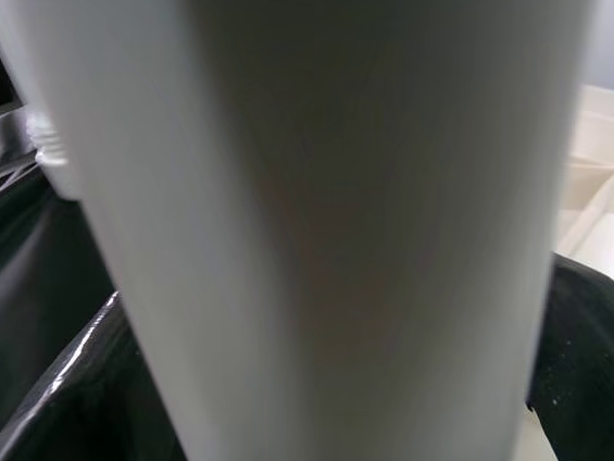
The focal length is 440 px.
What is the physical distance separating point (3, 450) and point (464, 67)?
69 millimetres

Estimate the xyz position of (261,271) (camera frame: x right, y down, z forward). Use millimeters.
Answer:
(-5, 5, 51)

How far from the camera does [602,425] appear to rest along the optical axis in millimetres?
61

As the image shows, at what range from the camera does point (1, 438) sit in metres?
0.055

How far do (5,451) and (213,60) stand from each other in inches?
2.07

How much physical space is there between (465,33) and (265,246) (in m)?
0.030

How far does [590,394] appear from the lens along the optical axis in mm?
62

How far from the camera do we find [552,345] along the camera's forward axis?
6.8 cm

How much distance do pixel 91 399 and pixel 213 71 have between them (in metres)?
0.045

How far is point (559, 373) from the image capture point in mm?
67

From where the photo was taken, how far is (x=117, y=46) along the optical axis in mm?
47

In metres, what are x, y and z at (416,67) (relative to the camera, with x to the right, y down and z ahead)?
(0.010, -0.015, 0.041)

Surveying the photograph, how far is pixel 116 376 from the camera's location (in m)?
0.061

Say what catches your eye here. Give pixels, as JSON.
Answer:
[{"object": "leg", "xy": [348, 221]}]

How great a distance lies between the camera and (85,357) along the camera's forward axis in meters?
0.061
